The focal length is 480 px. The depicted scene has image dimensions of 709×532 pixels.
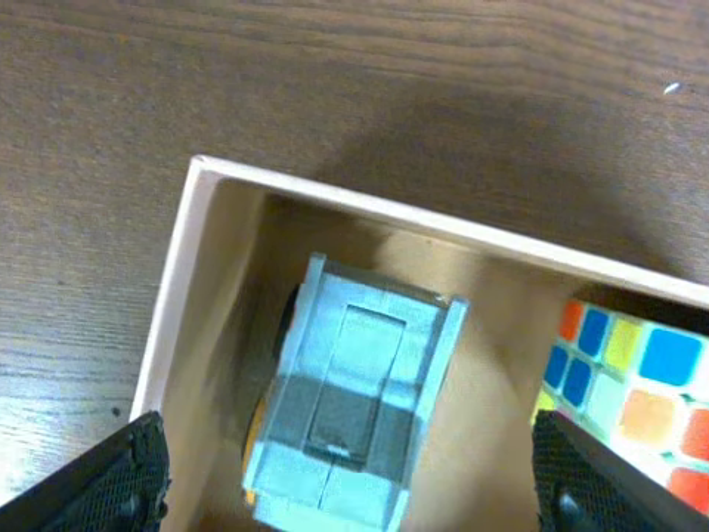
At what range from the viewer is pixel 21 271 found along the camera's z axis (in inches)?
8.22

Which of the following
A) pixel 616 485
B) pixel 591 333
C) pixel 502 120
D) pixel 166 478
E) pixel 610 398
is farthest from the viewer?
pixel 502 120

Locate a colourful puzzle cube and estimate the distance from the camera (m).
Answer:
[696, 399], 0.146 m

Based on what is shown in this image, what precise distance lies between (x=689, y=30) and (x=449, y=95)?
9.7 centimetres

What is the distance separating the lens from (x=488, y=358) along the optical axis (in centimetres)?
20.4

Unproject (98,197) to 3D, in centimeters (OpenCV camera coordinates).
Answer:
(-11.3, -3.0, 20.5)

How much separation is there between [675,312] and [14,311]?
28.4 centimetres

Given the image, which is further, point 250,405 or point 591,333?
point 250,405

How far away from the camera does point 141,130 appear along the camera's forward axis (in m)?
0.203

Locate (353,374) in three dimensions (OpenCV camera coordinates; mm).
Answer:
(0, 32, 141)

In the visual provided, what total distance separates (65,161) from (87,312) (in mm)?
67

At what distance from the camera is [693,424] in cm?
14.6

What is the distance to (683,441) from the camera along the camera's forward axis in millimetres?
147

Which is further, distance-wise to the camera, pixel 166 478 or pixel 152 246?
pixel 152 246

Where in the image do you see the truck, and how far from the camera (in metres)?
[349, 386], 0.140 metres

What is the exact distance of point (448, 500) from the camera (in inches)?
8.22

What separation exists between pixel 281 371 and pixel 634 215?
0.517ft

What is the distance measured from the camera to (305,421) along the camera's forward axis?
0.438 feet

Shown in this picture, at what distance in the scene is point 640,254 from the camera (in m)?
0.201
